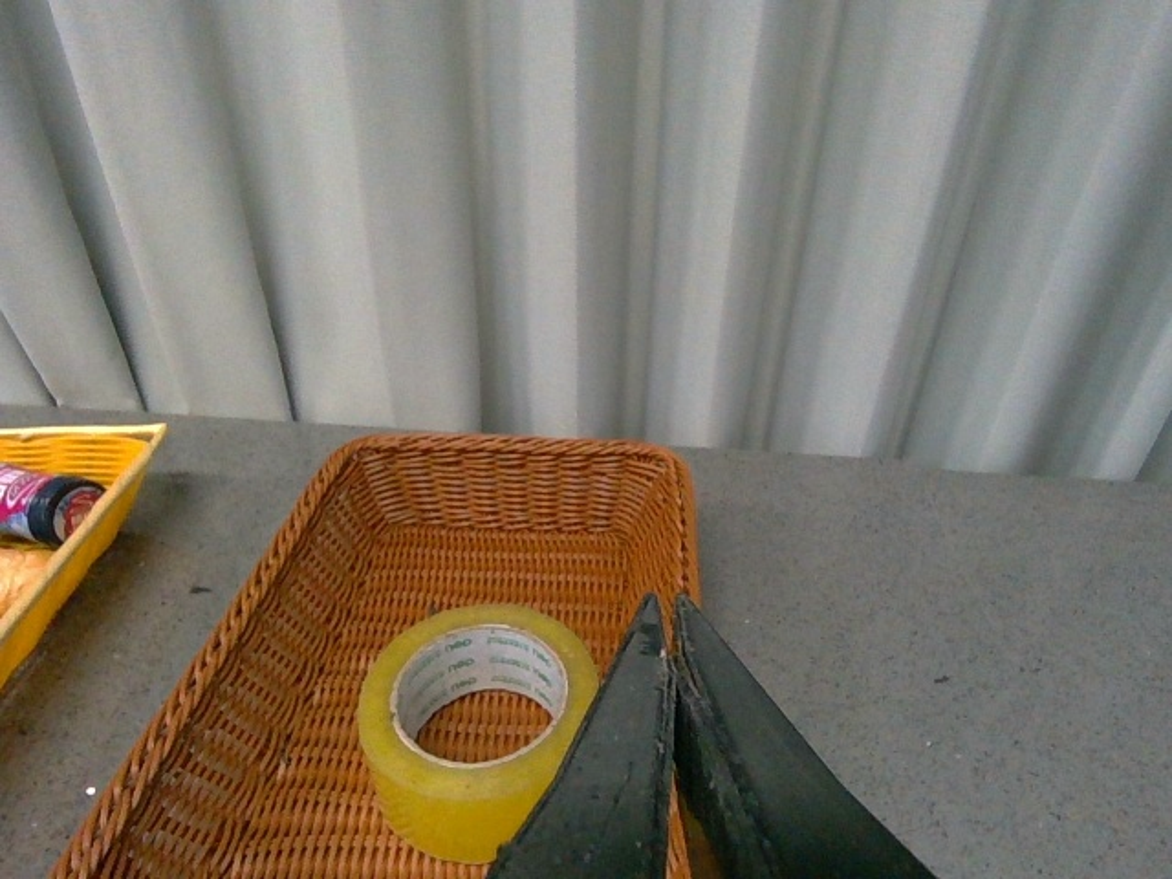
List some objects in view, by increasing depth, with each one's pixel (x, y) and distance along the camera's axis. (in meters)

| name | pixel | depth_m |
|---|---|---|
| yellow tape roll | [453, 812] | 0.294 |
| brown wicker basket | [253, 764] | 0.349 |
| orange object | [22, 566] | 0.440 |
| dark red bottle | [44, 508] | 0.467 |
| white curtain | [923, 231] | 0.527 |
| yellow basket | [118, 458] | 0.528 |

